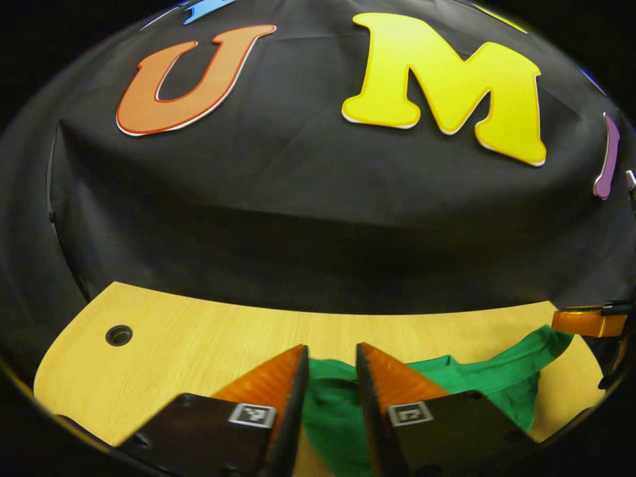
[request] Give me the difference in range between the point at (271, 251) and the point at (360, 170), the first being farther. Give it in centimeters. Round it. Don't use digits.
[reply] Eight centimetres
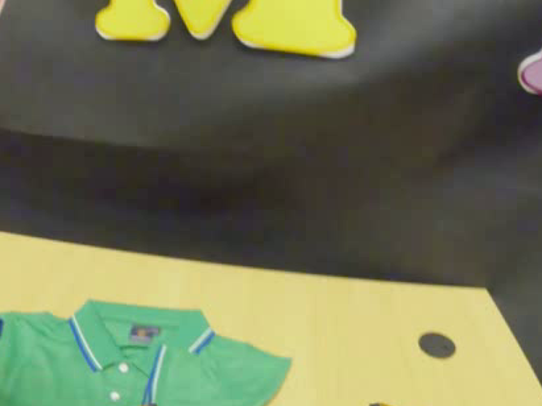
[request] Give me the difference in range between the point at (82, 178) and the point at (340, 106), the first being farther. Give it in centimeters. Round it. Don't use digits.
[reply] Ten centimetres
